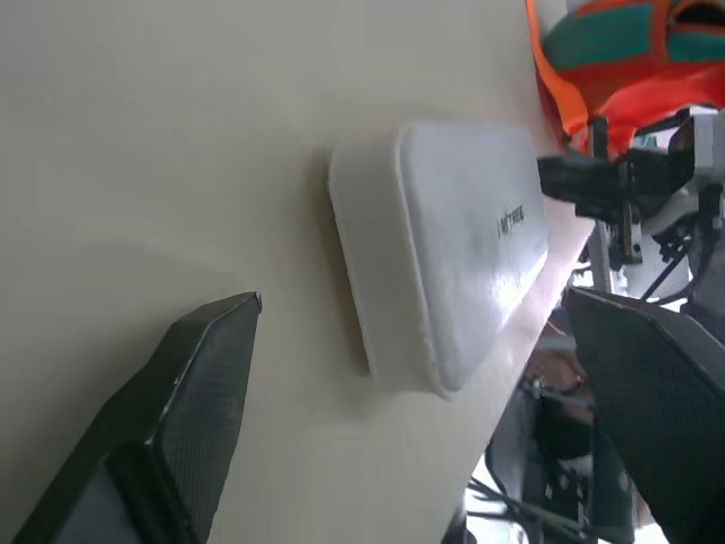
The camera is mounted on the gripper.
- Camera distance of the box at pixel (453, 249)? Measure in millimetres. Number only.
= 126
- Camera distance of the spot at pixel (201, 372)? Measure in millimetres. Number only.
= 67
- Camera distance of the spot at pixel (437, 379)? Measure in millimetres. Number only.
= 119
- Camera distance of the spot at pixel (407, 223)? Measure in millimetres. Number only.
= 112
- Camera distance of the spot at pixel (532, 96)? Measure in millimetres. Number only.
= 380
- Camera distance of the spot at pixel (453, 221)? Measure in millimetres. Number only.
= 127
